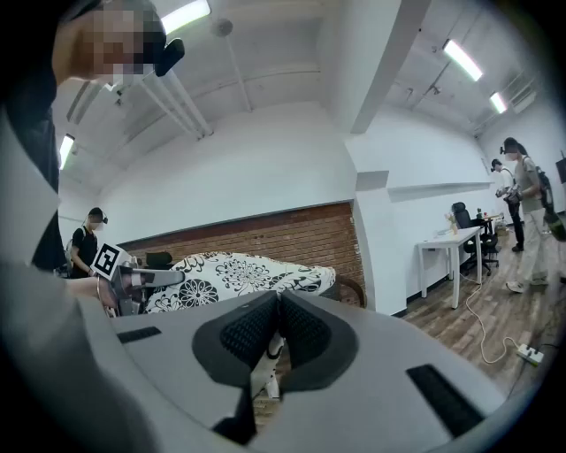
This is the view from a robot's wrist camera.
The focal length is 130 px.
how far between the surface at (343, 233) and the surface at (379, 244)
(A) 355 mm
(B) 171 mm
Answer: (A)
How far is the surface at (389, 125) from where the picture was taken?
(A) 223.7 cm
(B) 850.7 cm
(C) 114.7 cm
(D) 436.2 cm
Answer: (C)
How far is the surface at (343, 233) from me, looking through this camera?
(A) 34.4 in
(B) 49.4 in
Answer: (B)
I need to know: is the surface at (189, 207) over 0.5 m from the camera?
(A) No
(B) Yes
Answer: (B)
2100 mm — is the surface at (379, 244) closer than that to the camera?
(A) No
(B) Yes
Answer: (B)
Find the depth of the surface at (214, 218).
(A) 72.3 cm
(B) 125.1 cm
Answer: (B)
